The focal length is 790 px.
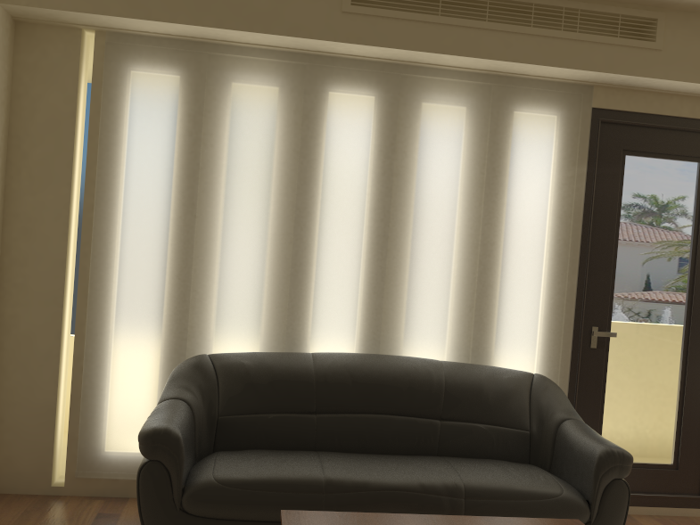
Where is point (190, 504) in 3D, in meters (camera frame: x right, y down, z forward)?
(-0.70, 1.06, 3.47)

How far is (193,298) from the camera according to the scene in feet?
14.7

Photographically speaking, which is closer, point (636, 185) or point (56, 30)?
point (56, 30)

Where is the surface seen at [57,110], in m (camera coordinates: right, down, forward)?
(-1.61, -0.84, 4.40)

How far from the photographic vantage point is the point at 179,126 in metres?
4.46

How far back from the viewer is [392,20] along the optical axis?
4302 millimetres

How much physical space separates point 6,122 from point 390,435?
267cm

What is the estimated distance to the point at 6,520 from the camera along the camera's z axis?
400 centimetres

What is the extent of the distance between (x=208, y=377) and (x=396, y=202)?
4.79 ft

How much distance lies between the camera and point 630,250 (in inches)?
191

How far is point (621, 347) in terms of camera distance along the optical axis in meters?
4.86

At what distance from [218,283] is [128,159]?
0.84 metres

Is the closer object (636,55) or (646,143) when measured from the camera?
(636,55)

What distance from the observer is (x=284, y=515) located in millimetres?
2927

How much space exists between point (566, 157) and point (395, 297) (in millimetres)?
1329

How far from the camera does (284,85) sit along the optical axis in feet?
14.8

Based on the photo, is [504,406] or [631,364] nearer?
[504,406]

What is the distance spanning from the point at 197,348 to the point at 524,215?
2.06 m

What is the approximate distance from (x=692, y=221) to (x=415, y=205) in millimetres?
1780

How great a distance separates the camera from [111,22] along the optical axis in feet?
14.0

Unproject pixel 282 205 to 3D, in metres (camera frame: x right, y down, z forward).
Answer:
(-0.39, -0.33, 4.53)
